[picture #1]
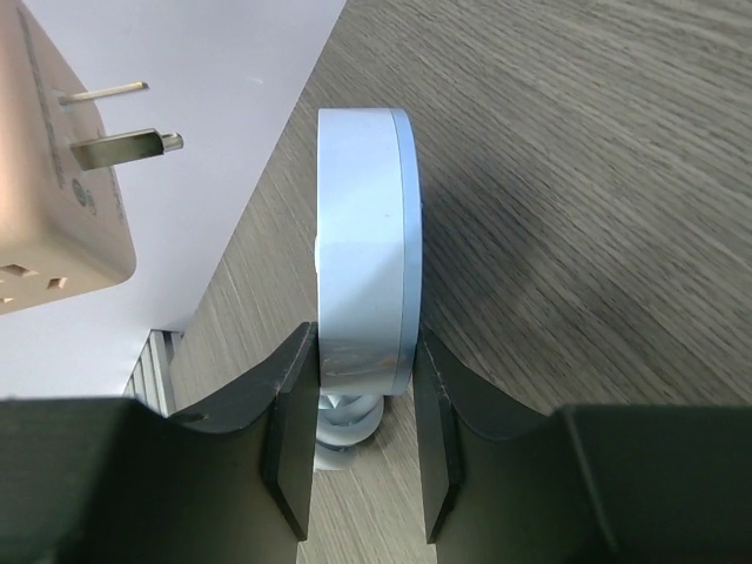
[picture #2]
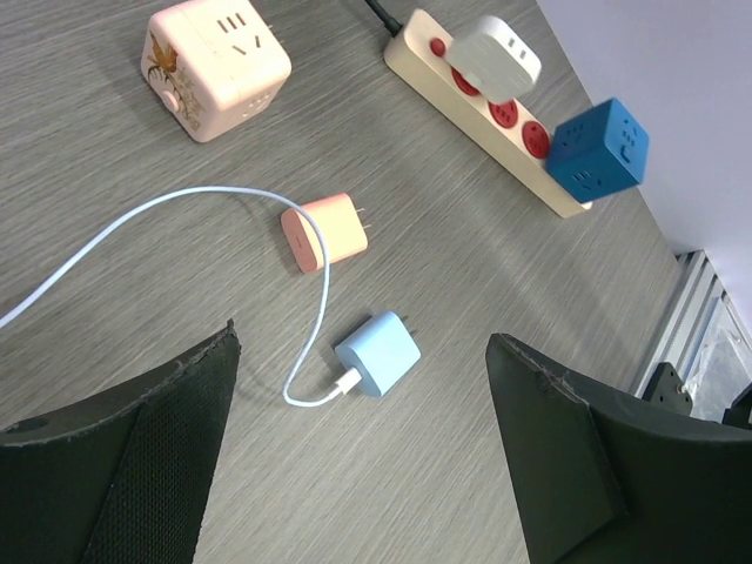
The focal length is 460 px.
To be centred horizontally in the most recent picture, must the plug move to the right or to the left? Right.
